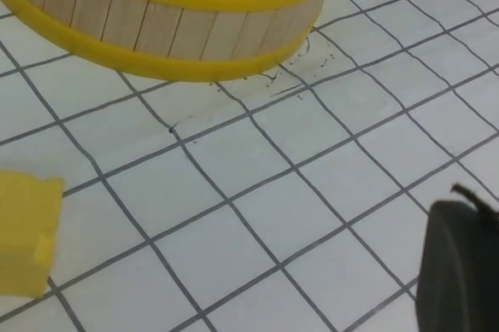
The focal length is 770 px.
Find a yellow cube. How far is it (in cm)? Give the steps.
Position in the image: (8, 236)
Opposite edges: (1, 293), (19, 172)
Size in pixels = √((19 − 1)² + (293 − 172)²) = 122 px
Actual size ≈ 4.7 cm
Depth = focal length × actual size / size in pixels = 770 × 4.7 / 122 = 29.7 cm
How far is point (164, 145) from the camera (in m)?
0.389
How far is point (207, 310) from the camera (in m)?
0.326
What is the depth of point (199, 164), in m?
0.385
